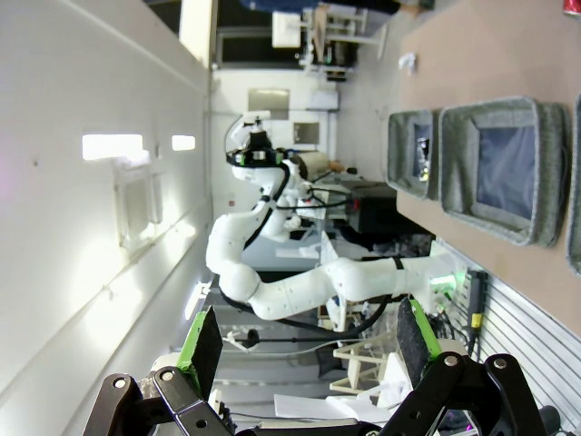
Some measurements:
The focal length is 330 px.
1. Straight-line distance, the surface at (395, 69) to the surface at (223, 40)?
13.9 feet
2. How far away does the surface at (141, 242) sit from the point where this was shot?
10.4 feet
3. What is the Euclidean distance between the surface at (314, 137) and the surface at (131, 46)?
13.6 feet
